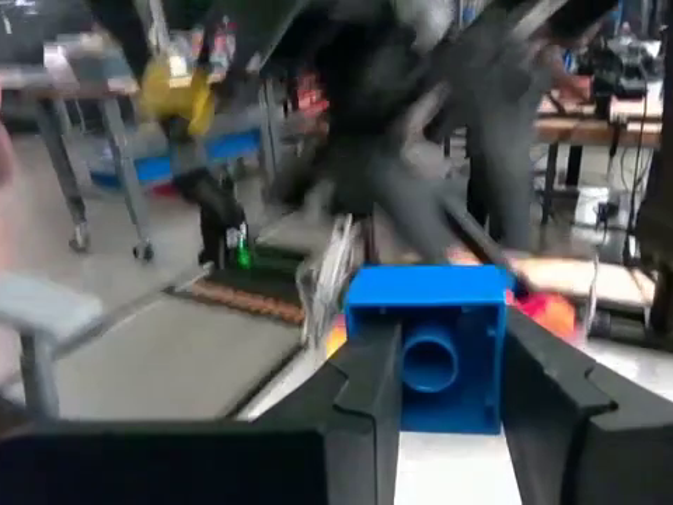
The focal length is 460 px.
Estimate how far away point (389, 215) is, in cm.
19.5
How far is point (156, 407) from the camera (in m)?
1.486
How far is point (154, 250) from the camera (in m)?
2.563
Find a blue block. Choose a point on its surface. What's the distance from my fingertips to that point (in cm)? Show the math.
Where the fingertips would meet: pixel (438, 329), depth ≈ 10.9 cm
Blue block: pixel (445, 300), depth ≈ 8.9 cm
Ahead = object depth - fingertip depth = 8.9 - 10.9 = -2.0 cm
Right of the fingertips ≈ -0.1 cm
Down from the fingertips ≈ -0.9 cm
Straight-line distance = √(ahead² + right² + down²) = √((-2.0)² + (-0.1)² + (-0.9)²) = 2.2 cm
